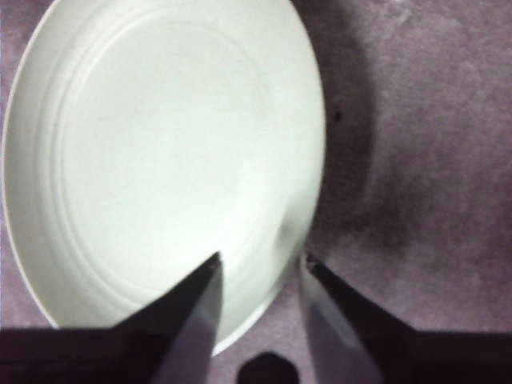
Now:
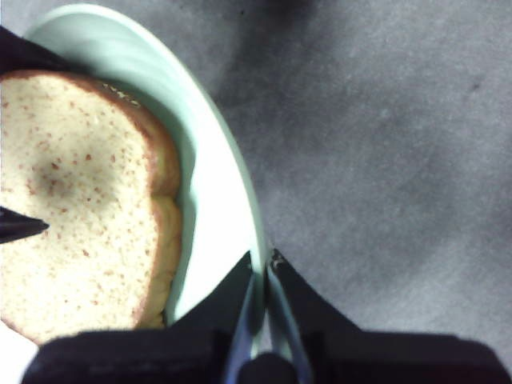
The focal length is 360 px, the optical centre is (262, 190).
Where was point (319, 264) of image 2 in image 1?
hidden
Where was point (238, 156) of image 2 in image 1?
moved
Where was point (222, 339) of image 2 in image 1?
on the gripper
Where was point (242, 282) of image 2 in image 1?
on the gripper
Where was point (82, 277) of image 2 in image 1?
out of view
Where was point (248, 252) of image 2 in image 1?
on the gripper
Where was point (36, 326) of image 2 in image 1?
out of view
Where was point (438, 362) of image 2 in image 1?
on the gripper
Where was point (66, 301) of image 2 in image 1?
out of view
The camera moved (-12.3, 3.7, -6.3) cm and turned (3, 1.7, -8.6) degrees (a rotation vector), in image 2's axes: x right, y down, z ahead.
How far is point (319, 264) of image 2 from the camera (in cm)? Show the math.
Same point in image 1: hidden, so can't triangulate
Estimated depth ≈ 25.1 cm
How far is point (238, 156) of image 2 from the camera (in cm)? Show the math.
Same point in image 1: it moved, so can't triangulate
Estimated depth ≈ 11.3 cm
